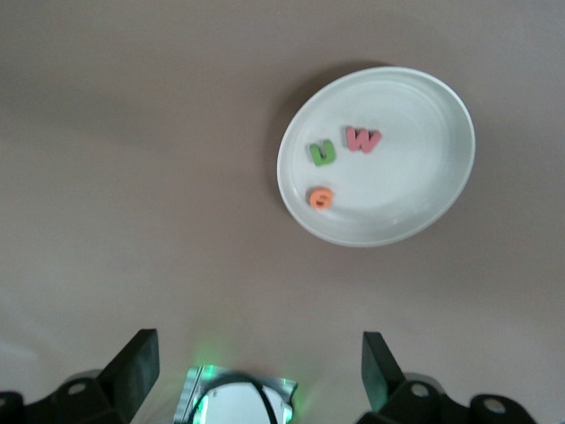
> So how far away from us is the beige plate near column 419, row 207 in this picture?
Roughly 0.393m from the viewpoint.
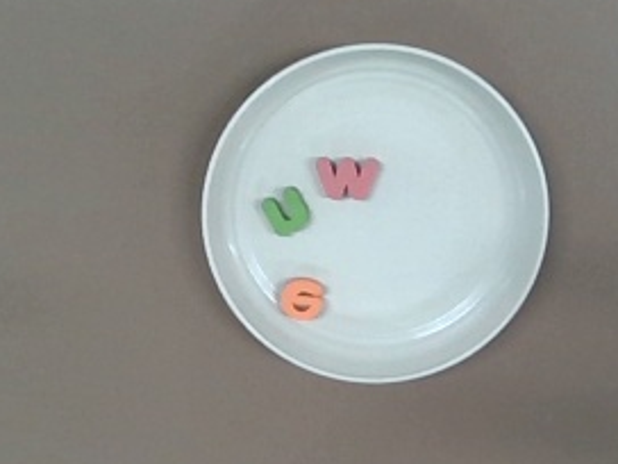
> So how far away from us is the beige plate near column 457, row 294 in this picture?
Roughly 0.531m from the viewpoint.
